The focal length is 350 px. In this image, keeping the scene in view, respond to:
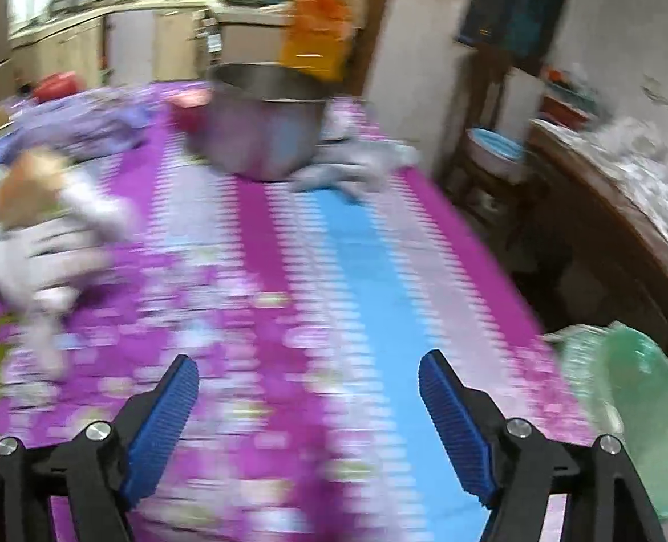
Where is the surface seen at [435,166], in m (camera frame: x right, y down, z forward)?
(0.542, -0.548, 1.741)

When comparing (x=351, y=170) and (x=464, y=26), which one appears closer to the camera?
(x=351, y=170)

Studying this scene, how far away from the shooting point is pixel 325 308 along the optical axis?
0.24 metres

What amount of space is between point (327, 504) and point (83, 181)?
0.24m

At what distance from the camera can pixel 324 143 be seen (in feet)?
1.13

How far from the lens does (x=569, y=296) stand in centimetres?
116.7

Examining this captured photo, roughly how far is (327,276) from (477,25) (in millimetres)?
1663

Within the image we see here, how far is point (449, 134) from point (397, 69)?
0.49 meters

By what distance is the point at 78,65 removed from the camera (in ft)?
4.40

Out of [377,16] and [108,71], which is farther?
[108,71]

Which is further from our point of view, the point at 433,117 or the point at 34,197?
the point at 433,117

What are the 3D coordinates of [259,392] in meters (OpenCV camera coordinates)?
(-0.040, 0.068, 0.183)

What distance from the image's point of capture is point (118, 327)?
0.18m

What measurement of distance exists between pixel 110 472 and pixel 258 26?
5.173 feet

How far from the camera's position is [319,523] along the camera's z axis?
5.50 inches

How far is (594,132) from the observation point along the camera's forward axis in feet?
4.17

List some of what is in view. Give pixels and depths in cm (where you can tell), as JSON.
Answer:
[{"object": "steel pot", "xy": [260, 123], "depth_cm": 28.5}, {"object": "bin", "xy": [648, 425]}, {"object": "orange drink bottle", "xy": [318, 26], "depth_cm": 36.6}, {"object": "grey cloth", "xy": [352, 163], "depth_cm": 33.1}, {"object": "purple cloth", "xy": [78, 129], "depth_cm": 26.0}]

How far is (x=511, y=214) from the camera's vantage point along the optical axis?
129.0cm
